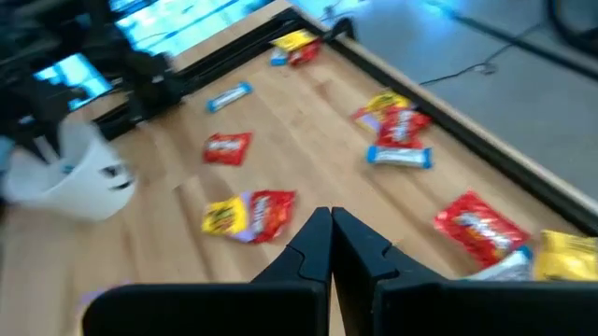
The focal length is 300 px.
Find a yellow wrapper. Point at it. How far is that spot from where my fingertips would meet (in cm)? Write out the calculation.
Where the fingertips would meet: at (334, 220), depth ~ 10.9 cm
Yellow wrapper: at (300, 37), depth ~ 65.7 cm
Ahead = object depth - fingertip depth = 65.7 - 10.9 = 54.8 cm
Right of the fingertips ~ -2.0 cm
Down from the fingertips ~ -30.2 cm
Total distance = sqrt(ahead**2 + right**2 + down**2) = sqrt(54.8**2 + (-2.0)**2 + (-30.2)**2) = 62.6 cm
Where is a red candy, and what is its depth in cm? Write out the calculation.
Position in the image: (271, 203)
Edge pixels: (250, 217), (291, 217)
Size in the image = 291 - 250 = 41 px
True size ~ 6.0 cm
Distance = focal length * true size / size in the image = 300 * 6.0 / 41 = 43.9 cm
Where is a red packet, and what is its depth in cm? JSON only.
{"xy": [489, 234], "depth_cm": 35.5}
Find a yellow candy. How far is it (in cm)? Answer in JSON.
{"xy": [225, 217], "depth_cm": 45.1}
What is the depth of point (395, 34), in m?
1.990
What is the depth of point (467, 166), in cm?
41.9
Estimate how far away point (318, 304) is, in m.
0.036
